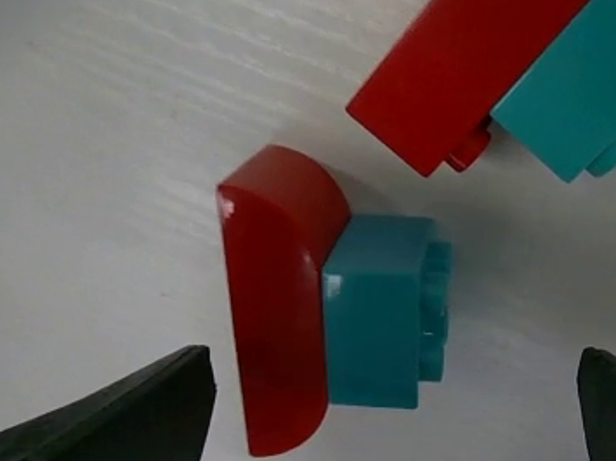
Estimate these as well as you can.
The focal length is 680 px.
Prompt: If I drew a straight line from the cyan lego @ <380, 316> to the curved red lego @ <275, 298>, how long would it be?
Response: 2.1 cm

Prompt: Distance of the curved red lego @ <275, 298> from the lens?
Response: 13.6 cm

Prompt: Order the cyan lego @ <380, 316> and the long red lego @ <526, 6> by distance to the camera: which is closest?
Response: the long red lego

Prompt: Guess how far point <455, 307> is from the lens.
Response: 16.2 cm

